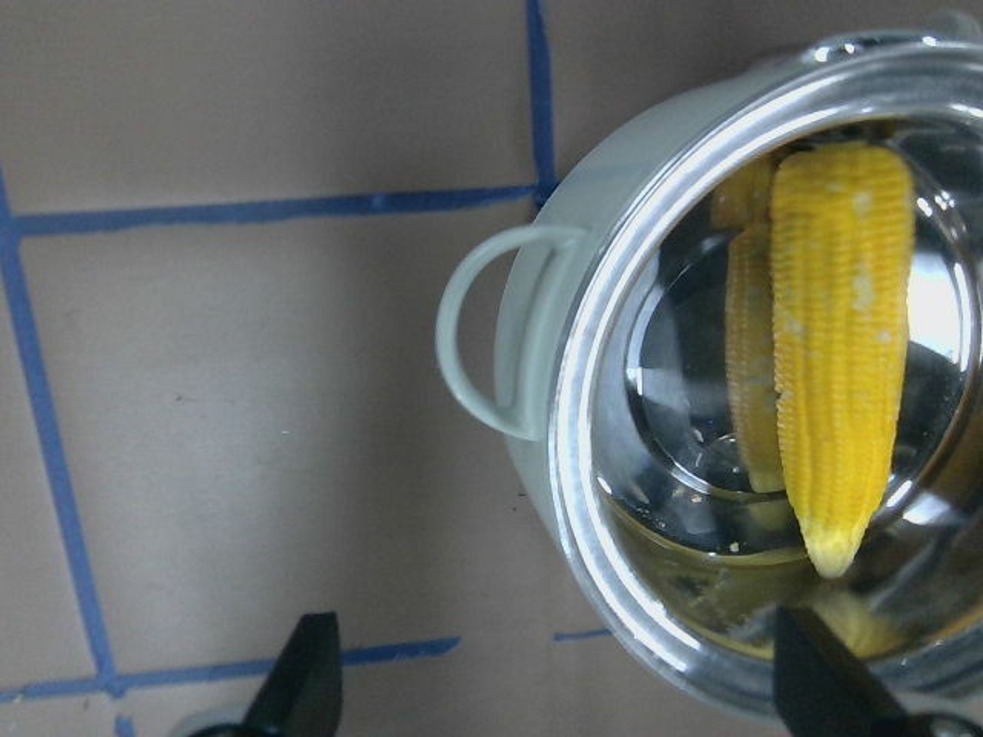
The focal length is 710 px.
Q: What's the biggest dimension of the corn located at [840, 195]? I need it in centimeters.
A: 17.9 cm
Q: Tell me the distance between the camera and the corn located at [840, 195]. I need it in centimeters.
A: 25.8 cm
